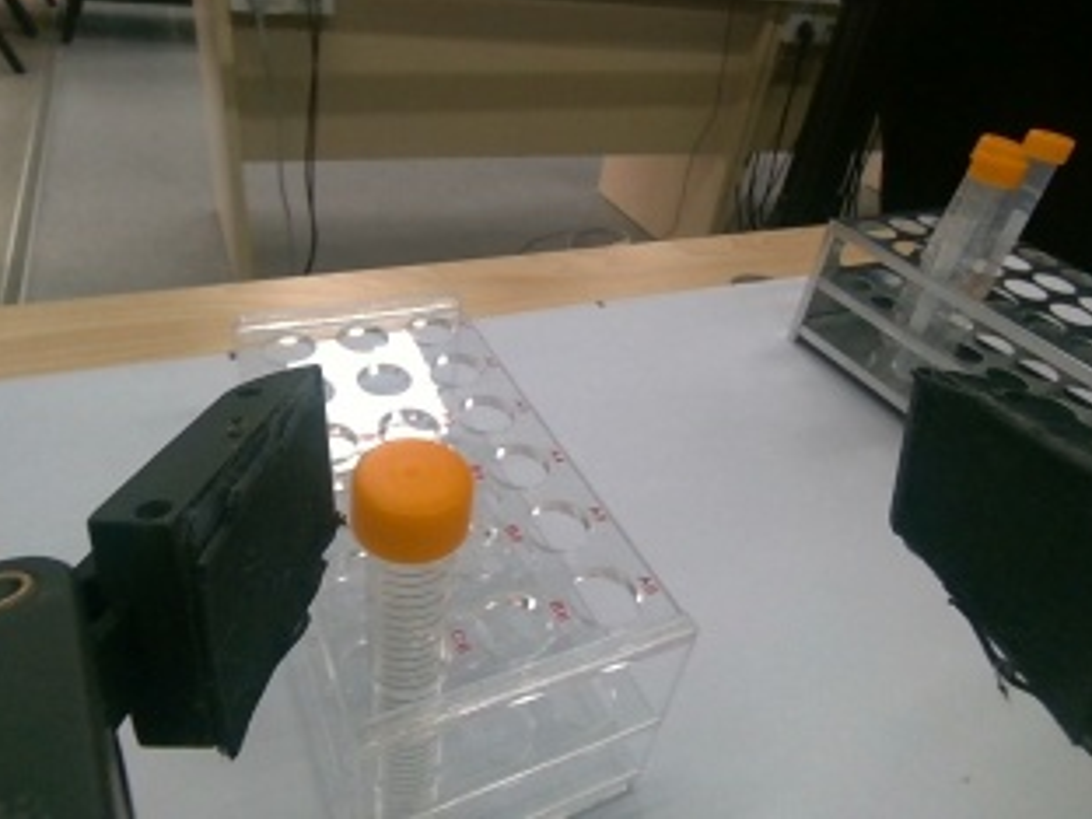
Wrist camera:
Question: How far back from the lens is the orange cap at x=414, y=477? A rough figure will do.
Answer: about 5 inches

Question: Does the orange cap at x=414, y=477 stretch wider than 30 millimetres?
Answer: no

